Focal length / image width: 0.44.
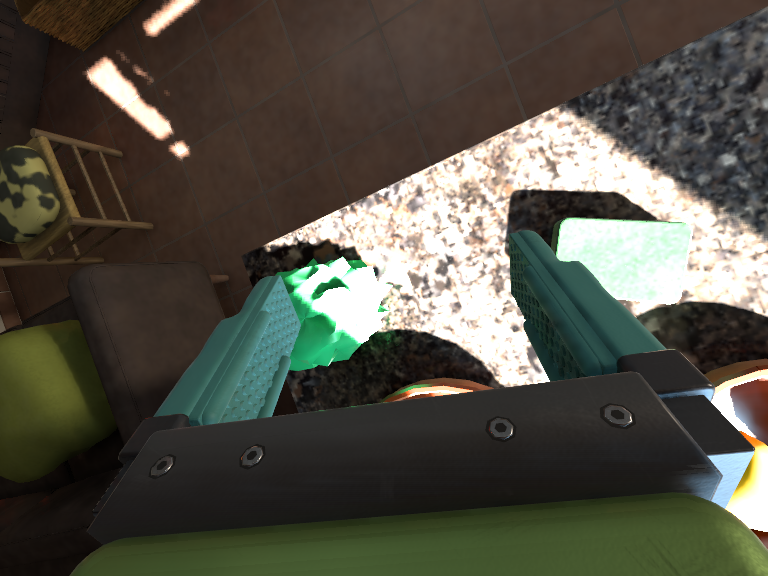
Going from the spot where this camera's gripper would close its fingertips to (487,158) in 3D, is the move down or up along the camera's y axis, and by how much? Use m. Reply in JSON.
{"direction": "up", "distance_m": 0.122}

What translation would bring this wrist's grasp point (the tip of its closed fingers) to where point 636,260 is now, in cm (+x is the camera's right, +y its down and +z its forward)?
(19.8, -2.0, 13.3)

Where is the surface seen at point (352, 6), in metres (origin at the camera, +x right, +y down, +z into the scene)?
(-0.115, -1.031, 1.304)

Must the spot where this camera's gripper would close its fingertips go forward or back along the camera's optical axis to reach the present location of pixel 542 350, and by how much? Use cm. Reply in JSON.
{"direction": "back", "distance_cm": 3.9}

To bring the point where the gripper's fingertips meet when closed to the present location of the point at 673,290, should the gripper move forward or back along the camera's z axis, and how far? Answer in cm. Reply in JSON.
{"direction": "forward", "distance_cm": 12.8}

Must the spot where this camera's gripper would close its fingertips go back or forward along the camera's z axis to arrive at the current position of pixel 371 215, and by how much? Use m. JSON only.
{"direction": "forward", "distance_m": 0.229}

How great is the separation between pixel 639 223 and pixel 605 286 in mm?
55

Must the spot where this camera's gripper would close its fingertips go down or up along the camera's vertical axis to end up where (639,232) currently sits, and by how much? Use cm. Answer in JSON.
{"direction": "up", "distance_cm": 4.2}

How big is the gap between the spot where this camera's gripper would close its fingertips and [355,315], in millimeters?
217

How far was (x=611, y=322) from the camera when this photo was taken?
0.281 ft

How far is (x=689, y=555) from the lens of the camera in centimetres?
3.9

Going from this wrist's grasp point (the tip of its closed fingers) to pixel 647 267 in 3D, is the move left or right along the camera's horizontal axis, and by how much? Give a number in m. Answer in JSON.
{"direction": "right", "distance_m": 0.206}

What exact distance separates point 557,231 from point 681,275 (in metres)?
0.10

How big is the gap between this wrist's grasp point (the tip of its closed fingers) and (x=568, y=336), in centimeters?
7.8

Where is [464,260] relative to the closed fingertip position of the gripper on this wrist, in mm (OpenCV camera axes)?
(76, -26, 205)

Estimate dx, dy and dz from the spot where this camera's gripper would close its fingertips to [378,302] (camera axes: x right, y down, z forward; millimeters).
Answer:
(-11, 17, 219)

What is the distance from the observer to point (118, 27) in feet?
5.36

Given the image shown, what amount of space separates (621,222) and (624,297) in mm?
61

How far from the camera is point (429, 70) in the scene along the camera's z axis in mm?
1246

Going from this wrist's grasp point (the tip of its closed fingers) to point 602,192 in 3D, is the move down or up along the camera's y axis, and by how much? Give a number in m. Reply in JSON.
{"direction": "up", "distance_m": 0.083}
